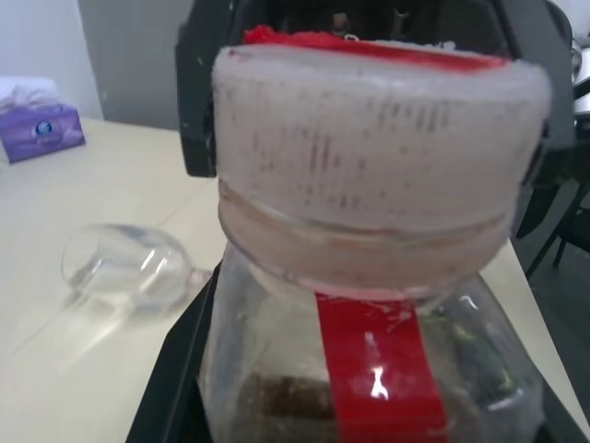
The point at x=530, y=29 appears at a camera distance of 61 mm.
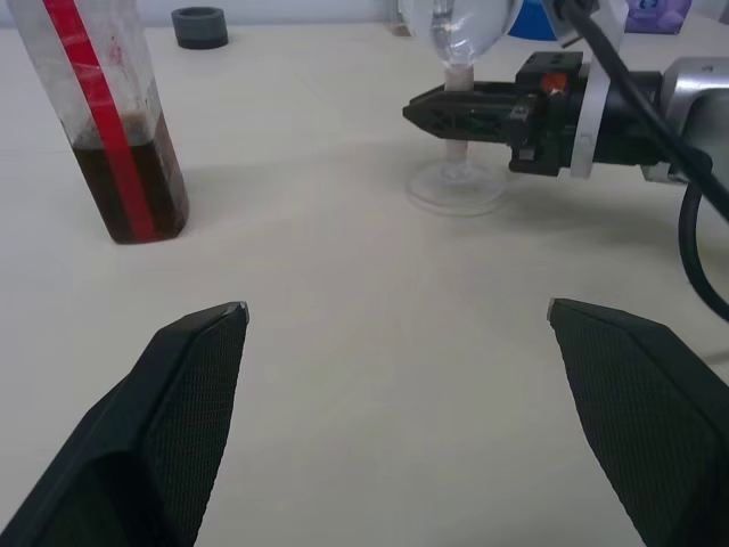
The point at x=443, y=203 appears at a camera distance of 288 mm.
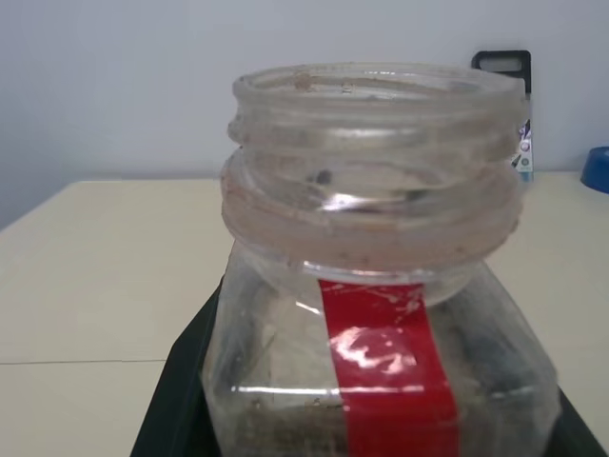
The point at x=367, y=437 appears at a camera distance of 63 mm.
